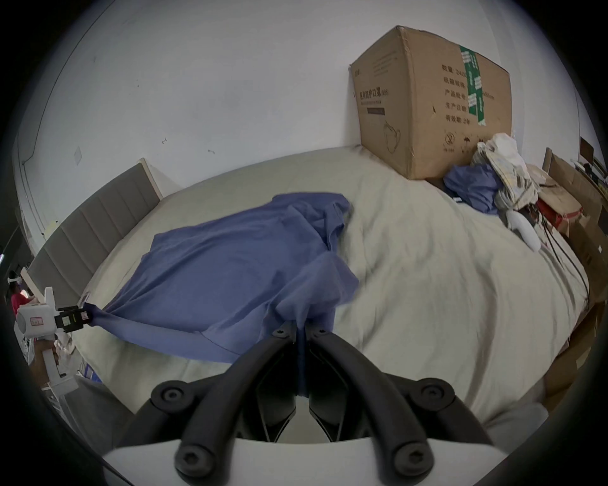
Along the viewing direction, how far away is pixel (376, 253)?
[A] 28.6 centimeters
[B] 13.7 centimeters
[A]
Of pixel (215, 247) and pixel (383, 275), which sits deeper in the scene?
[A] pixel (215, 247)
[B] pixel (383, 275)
[A]
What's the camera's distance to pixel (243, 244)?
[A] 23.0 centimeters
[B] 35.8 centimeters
[B]
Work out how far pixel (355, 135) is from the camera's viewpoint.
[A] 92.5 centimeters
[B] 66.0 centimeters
[A]
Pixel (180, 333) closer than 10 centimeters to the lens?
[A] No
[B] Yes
[A]
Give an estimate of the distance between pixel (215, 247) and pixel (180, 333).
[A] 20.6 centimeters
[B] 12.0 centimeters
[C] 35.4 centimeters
[A]
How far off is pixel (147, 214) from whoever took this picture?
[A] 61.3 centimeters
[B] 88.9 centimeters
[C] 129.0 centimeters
[B]
